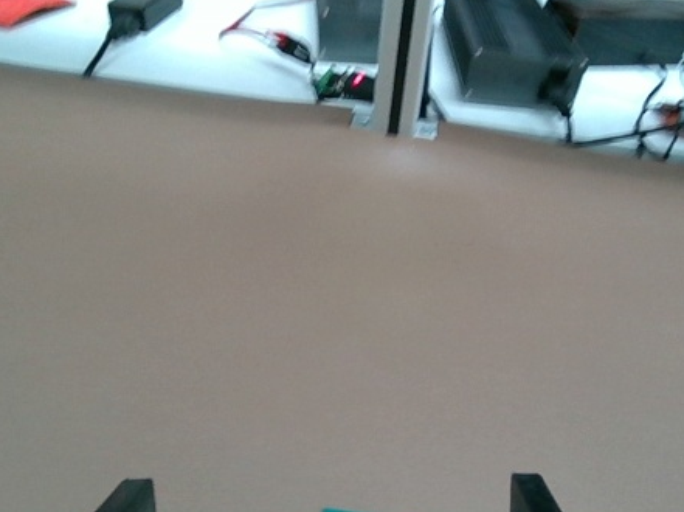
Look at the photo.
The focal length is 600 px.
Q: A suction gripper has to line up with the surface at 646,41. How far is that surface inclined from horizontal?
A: Around 87 deg
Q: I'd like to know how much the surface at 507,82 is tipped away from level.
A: Around 88 deg
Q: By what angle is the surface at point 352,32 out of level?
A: Around 72 deg
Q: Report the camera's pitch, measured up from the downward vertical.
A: Around 49 deg
